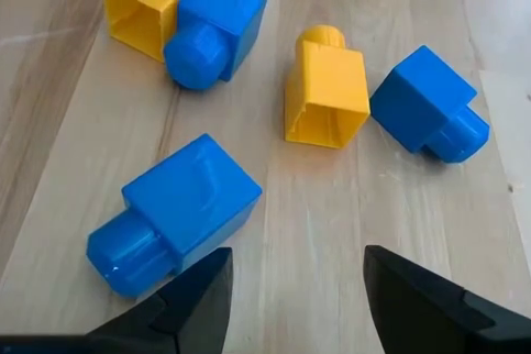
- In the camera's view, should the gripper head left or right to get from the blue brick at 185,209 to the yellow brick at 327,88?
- Right.
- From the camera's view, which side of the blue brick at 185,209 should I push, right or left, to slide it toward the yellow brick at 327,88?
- Left.
